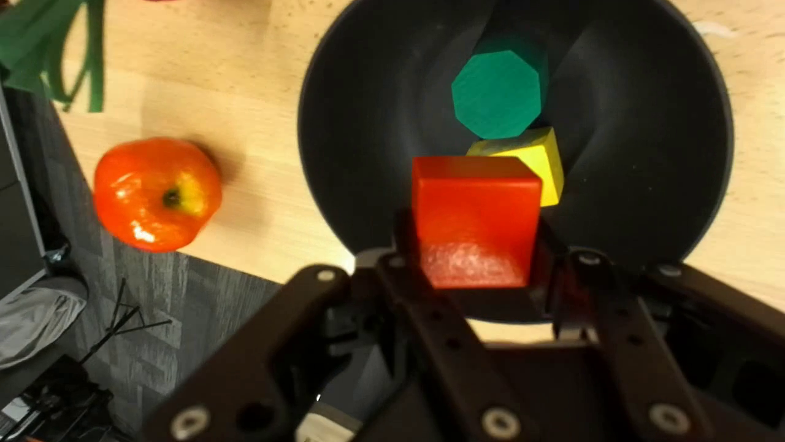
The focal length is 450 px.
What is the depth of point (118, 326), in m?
2.447
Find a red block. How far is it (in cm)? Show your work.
Position in the image: (475, 192)
Endpoints: (477, 156), (477, 287)
Apparent size = 287 - 156 = 131 px
Actual size ≈ 4.5 cm
Depth = focal length · actual size / apparent size = 450 · 4.5 / 131 = 15.5 cm
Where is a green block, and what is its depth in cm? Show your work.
Position in the image: (500, 83)
Endpoints: (452, 88), (546, 88)
Apparent size = 546 - 452 = 94 px
Actual size ≈ 3.9 cm
Depth = focal length · actual size / apparent size = 450 · 3.9 / 94 = 18.7 cm
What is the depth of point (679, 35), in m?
0.139
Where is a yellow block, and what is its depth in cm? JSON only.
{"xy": [532, 146], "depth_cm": 20.2}
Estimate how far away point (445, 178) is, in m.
0.140
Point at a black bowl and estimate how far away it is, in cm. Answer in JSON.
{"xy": [636, 112], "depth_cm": 20.1}
